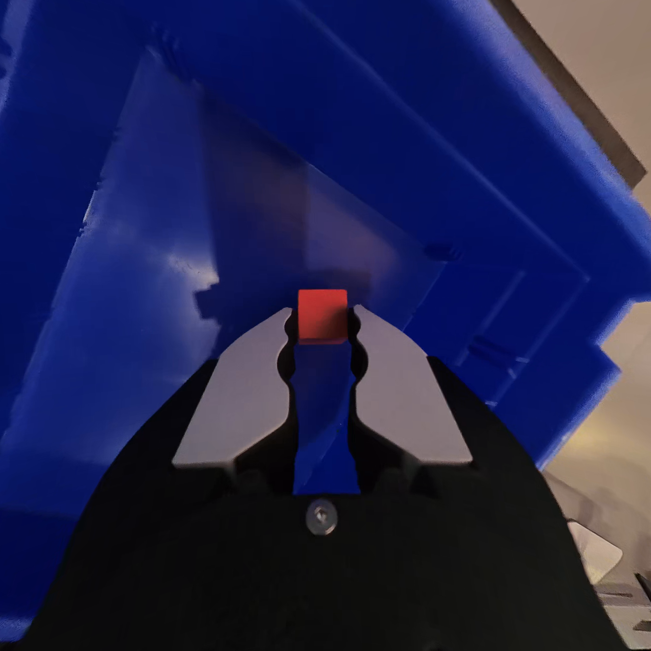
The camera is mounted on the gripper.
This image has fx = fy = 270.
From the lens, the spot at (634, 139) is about 18.4 cm away.
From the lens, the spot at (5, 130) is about 8.1 cm away.
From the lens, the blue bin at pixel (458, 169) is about 9.0 cm away.
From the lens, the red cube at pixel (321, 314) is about 13.4 cm away.
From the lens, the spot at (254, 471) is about 6.1 cm away.
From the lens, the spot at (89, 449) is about 16.4 cm away.
